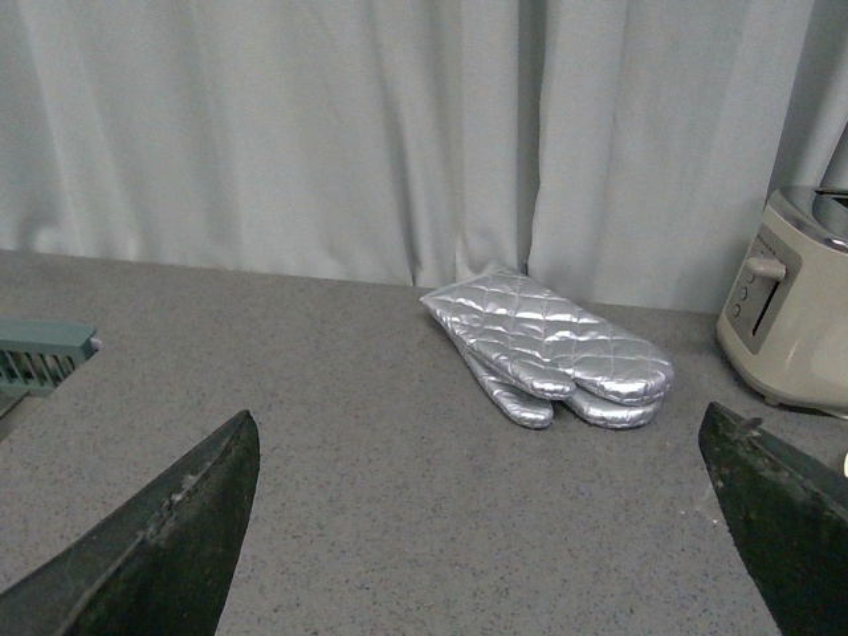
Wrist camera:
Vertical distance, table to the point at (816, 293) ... 132 mm
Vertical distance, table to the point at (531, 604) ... 0 mm
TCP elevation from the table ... 284 mm
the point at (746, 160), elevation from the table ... 201 mm
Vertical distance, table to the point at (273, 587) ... 0 mm
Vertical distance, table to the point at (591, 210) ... 131 mm
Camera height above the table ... 355 mm
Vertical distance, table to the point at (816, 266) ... 155 mm
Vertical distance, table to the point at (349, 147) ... 184 mm
